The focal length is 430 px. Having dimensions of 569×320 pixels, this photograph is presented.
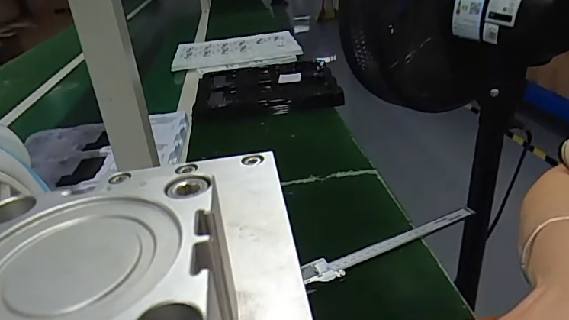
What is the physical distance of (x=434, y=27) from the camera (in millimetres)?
640

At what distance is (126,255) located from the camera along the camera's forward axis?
0.080 meters

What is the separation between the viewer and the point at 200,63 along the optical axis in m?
1.248

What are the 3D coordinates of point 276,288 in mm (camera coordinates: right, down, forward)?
(-2, 36, 124)

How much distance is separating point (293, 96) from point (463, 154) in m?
0.370

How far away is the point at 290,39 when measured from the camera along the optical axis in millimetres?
1367

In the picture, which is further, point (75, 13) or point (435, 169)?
point (435, 169)

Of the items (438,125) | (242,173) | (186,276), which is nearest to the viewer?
(186,276)

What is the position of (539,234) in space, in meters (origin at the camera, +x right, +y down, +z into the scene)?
(0.165, 0.048, 0.292)

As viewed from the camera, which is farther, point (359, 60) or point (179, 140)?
point (179, 140)

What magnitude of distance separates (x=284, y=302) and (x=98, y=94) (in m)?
0.393

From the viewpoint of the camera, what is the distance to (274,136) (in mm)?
800

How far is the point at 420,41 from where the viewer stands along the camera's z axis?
64.5 centimetres

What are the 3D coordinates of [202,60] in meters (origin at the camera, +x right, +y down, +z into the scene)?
(-0.244, -0.295, 1.268)

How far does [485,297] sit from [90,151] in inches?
29.13

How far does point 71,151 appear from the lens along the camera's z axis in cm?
73.8

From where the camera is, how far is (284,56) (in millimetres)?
1245

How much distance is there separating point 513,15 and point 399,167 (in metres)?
0.433

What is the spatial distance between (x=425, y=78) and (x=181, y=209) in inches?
24.63

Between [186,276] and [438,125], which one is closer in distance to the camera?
[186,276]

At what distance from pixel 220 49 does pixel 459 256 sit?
0.908m

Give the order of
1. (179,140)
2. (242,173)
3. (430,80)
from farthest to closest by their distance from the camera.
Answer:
(179,140)
(430,80)
(242,173)

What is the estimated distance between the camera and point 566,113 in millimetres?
1945
